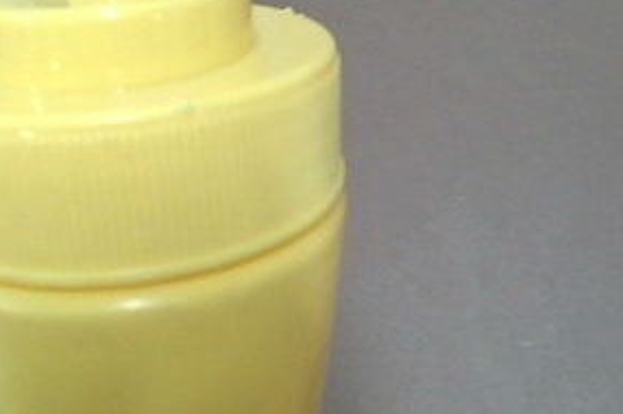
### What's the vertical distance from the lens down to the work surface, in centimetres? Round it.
37

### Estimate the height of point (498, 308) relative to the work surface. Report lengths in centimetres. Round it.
0

